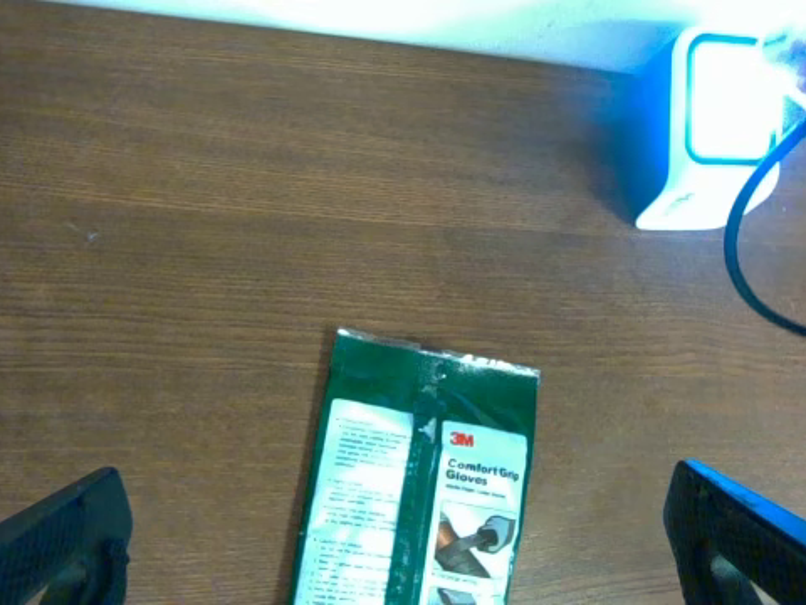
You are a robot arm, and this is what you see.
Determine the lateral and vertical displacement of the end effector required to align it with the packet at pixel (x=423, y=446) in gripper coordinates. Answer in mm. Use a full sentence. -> To line the gripper up with the packet at pixel (x=423, y=446) in its own frame, it should move 14 mm to the right and 158 mm down.
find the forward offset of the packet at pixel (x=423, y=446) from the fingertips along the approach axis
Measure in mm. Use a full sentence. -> In the pointing direction, the distance still to close between the jaws and the packet at pixel (x=423, y=446) is 197 mm.
